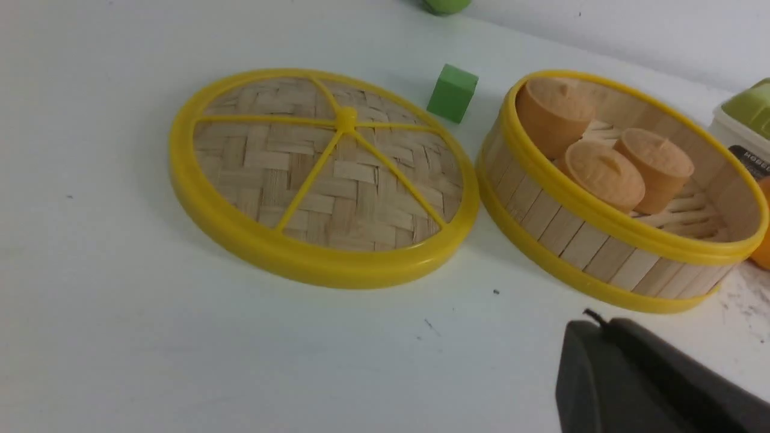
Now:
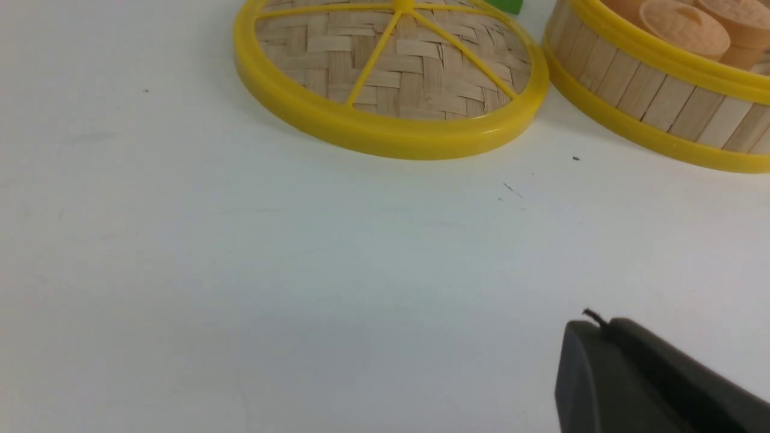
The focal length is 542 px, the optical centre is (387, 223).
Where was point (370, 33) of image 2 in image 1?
[310, 152]
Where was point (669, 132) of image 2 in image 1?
[584, 271]
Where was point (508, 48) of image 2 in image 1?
[442, 171]
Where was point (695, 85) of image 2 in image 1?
[609, 235]
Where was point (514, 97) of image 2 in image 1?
[443, 226]
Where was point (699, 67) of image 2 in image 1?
[613, 220]
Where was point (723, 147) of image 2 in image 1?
[632, 290]
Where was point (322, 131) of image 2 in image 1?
[249, 254]
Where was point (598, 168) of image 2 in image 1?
[517, 303]
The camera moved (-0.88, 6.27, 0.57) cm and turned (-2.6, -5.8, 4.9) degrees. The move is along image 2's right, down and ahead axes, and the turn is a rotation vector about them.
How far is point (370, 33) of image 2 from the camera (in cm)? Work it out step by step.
In image 1: (310, 152)
Lens distortion: small
Corrected for the turn = (310, 152) rotated by (2.6, 5.8, -4.9) degrees = (358, 132)
Shift in y = 132 - 33 = 99 px
Pixels from centre = 132 - 223 = -91 px
Depth = (focal length × move down - pixels from centre × move ahead) / shift = (542 × 6.27 - (-91) × 0.57) / 99 = (3398.34 - (-51.87)) / 99 = 3450.21 / 99 = 34.9 cm
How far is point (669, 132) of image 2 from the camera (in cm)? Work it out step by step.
In image 1: (584, 271)
Lens distortion: small
Corrected for the turn = (584, 271) rotated by (2.6, 5.8, -4.9) degrees = (651, 228)
Shift in y = 228 - 132 = 96 px
Pixels from centre = 228 - 223 = 5 px
Depth = (focal length × move down - pixels from centre × move ahead) / shift = (542 × 6.27 - 5 × 0.57) / 96 = (3398.34 - 2.85) / 96 = 3395.49 / 96 = 35.4 cm
